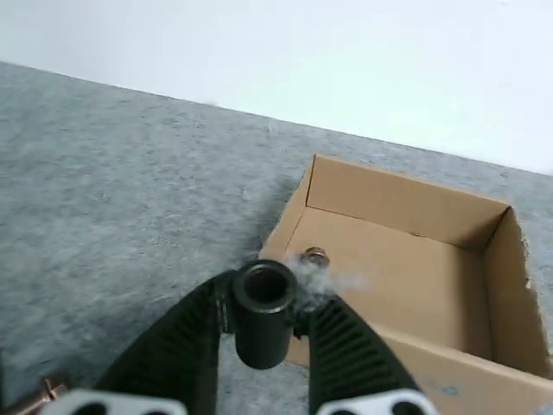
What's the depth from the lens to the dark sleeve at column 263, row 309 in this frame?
around 10.2 cm
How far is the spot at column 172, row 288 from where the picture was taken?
around 25.5 cm
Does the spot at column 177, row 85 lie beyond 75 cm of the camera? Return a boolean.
false
